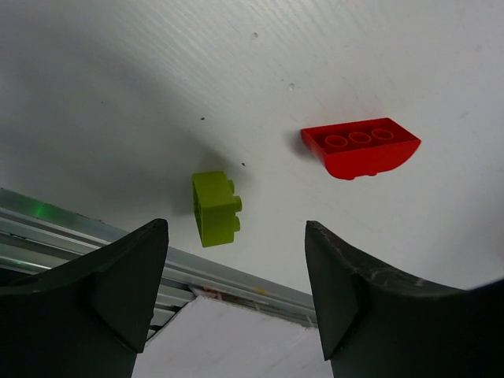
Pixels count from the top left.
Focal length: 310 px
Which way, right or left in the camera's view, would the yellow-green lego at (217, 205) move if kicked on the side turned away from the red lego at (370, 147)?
right
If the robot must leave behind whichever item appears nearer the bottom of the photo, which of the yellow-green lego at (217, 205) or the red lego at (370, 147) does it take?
the red lego
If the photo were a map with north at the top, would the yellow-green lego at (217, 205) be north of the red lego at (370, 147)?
no
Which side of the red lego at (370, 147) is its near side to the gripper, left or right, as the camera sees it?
left
